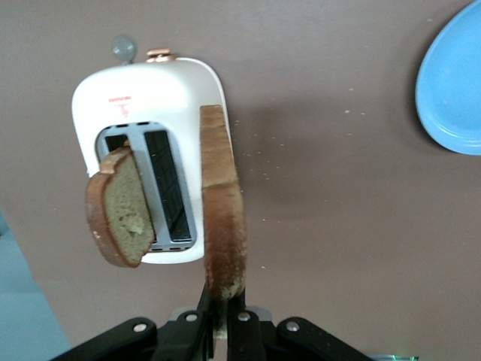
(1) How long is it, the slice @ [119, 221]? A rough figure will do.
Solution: Roughly 104 millimetres
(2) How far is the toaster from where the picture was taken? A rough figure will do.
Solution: Roughly 265 millimetres
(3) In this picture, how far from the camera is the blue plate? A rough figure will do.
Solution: Roughly 379 millimetres
